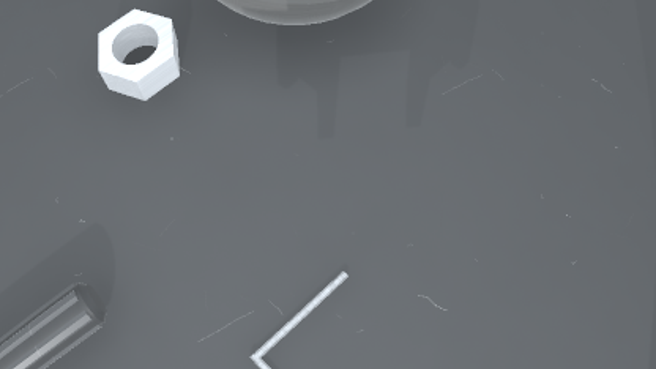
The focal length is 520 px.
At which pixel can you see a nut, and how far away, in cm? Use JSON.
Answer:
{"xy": [130, 40], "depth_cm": 25.3}

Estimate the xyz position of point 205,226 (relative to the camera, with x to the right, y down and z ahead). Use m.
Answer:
(-0.057, 0.019, 0.237)

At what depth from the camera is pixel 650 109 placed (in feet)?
0.939

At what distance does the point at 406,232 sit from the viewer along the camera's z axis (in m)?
0.245

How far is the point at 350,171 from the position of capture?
0.827ft

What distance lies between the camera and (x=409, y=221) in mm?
247

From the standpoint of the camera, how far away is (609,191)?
0.264 meters

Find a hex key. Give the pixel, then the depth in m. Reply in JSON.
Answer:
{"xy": [289, 327], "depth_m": 0.224}

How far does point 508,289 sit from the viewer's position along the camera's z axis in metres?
0.241

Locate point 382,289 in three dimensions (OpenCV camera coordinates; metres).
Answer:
(0.025, 0.048, 0.236)

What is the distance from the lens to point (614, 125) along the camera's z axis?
0.914 ft

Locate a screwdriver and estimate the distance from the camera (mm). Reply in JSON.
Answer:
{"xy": [33, 346], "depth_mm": 192}

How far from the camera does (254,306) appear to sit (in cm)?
22.8
